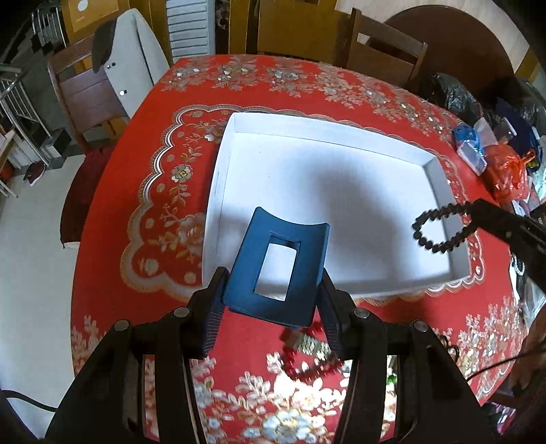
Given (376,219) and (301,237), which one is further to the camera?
(376,219)

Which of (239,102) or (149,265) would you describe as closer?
(149,265)

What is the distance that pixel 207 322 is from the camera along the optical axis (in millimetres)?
74

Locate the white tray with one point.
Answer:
(218, 191)

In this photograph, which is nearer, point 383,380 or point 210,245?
point 383,380

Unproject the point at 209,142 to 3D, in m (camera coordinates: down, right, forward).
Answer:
(-0.105, -0.080, 0.253)

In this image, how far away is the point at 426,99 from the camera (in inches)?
23.32

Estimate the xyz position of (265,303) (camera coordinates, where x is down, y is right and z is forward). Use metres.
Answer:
(0.041, -0.002, 0.104)

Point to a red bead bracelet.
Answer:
[307,365]

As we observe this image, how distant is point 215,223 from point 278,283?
8.2cm

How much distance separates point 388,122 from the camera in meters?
0.332

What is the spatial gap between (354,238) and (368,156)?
0.138 meters

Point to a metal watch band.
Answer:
[307, 343]

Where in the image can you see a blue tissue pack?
(473, 150)

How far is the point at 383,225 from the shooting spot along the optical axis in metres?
0.230

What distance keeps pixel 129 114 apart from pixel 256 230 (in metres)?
0.789

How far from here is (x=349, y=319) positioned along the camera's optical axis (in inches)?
2.90

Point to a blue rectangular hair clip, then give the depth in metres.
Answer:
[278,270], 0.197 metres

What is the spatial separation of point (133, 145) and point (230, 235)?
0.670 ft

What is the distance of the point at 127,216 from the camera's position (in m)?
0.202

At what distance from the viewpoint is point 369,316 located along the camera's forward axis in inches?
2.84

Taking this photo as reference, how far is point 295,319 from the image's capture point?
0.099 metres
